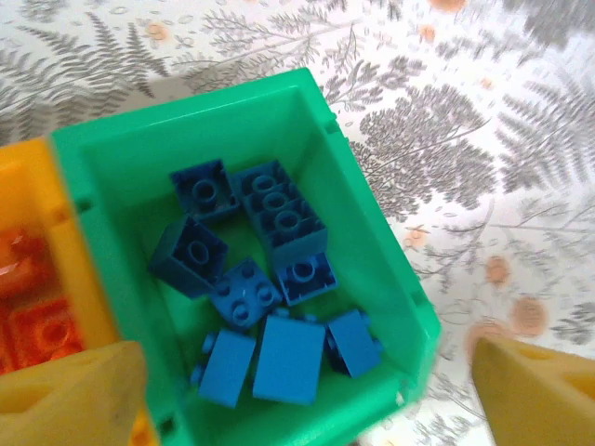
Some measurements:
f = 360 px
Prompt: The green container located at (118, 160) stays where it is. Does the small blue brick located at (288, 367) need to move up or down in the image to get there?
Response: up

Prompt: From the camera's view, does the green container located at (118, 160) sit left or right of the gripper?
Response: left

Prompt: Looking at the picture, would you say the small blue brick located at (288, 367) is left or right of the green container located at (118, 160)?
Response: right

